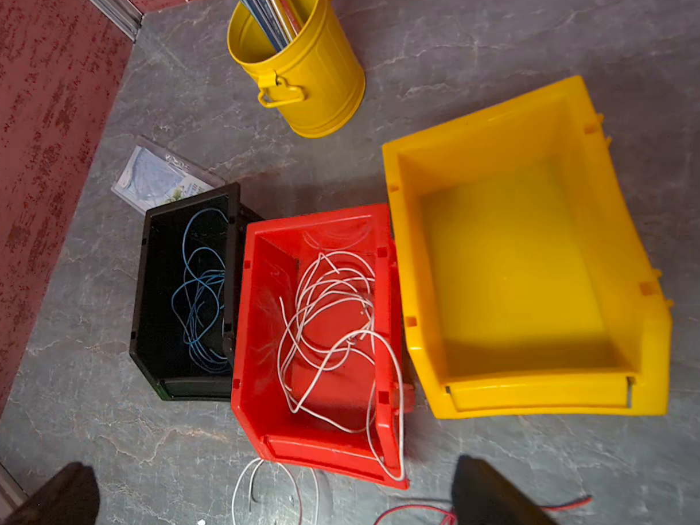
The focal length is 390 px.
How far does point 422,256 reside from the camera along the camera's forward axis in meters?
0.305

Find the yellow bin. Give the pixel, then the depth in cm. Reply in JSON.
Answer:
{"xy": [529, 397], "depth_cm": 26.5}

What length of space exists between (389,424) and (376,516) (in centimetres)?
10.9

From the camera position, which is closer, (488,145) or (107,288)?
(488,145)

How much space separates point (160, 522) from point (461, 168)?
16.56 inches

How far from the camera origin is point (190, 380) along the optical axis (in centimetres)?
34.1

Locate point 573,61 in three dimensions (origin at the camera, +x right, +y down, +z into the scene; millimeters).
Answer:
(170, -148, 349)

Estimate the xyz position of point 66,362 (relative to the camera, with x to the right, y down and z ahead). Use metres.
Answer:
(-0.394, 0.131, 0.469)

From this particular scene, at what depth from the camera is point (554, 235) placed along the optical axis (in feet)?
1.044

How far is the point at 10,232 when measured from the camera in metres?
0.526

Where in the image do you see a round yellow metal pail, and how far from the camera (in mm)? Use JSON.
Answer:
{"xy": [309, 82], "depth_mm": 344}

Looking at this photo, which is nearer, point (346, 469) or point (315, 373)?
point (346, 469)

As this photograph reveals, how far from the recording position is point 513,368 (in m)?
0.304

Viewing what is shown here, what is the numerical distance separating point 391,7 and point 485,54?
0.392ft

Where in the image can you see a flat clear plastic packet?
(160,176)

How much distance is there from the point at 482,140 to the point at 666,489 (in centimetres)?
22.2

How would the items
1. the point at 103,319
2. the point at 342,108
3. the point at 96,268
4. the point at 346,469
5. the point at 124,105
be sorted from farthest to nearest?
the point at 124,105 → the point at 96,268 → the point at 103,319 → the point at 342,108 → the point at 346,469

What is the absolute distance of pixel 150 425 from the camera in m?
0.396

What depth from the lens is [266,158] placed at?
1.428ft

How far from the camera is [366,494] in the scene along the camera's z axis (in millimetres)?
313
